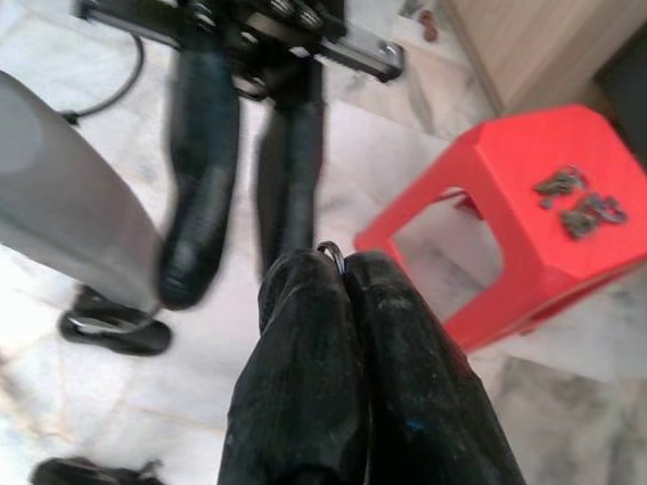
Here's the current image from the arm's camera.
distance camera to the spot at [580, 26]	93.4cm
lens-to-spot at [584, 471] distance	90.7cm
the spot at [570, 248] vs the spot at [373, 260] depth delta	50.8cm
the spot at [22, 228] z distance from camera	30.7cm
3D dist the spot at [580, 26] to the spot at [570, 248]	60.5cm
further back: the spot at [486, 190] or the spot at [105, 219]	the spot at [486, 190]
